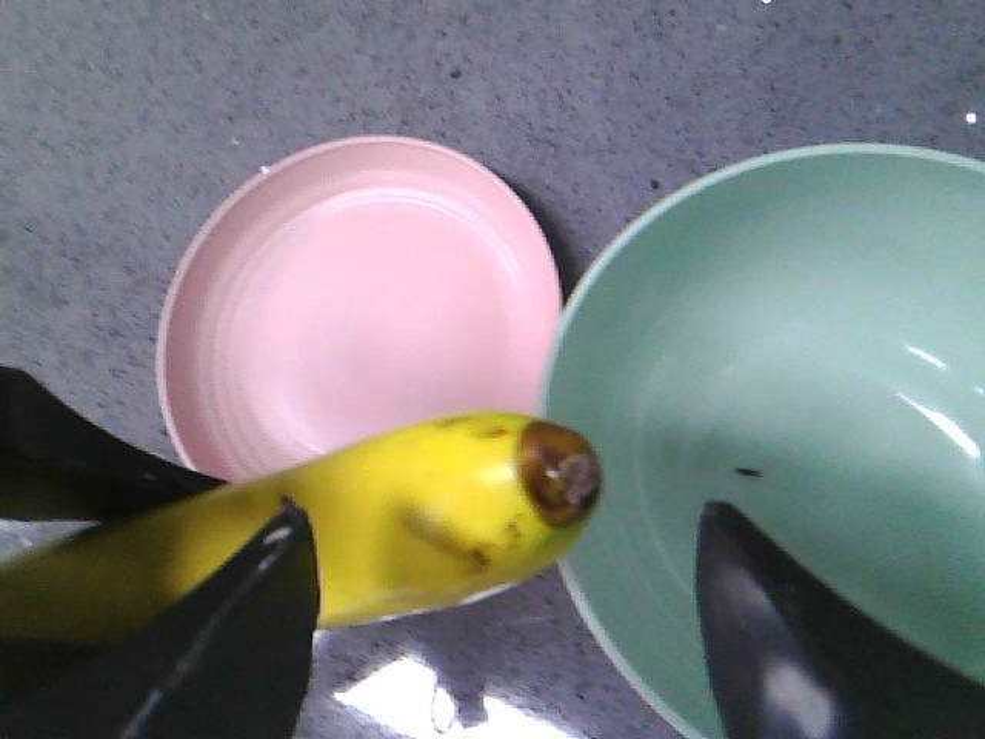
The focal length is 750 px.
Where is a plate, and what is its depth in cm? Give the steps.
Pixel: (367, 291)
Opposite edges: (159, 339), (549, 249)
Apparent span = √((549 - 159)² + (339 - 249)²) = 400 px
Physical span ≈ 19.1 cm
Depth = focal length · physical span / apparent span = 750 · 19.1 / 400 = 35.8 cm
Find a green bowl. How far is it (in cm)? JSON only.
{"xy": [771, 347], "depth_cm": 30.9}
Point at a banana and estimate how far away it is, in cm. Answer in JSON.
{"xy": [439, 511], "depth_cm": 13.7}
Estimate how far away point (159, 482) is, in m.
0.193
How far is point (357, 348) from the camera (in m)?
0.364
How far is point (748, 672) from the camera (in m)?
0.093
